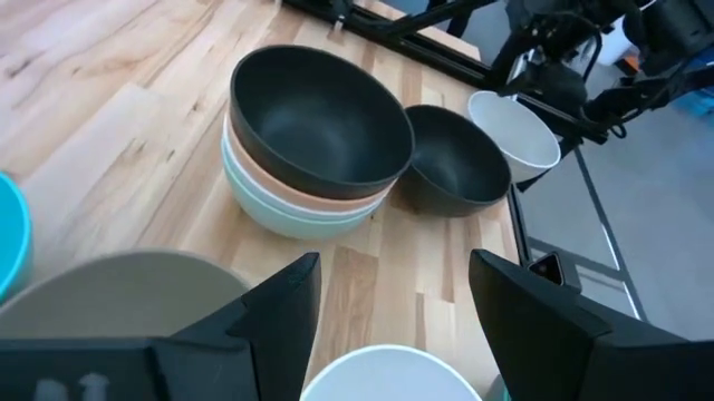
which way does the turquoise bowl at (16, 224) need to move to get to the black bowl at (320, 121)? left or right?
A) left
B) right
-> B
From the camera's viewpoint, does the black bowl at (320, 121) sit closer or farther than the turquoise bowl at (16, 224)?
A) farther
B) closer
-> A
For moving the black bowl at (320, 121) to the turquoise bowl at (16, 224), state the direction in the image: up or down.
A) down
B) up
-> A
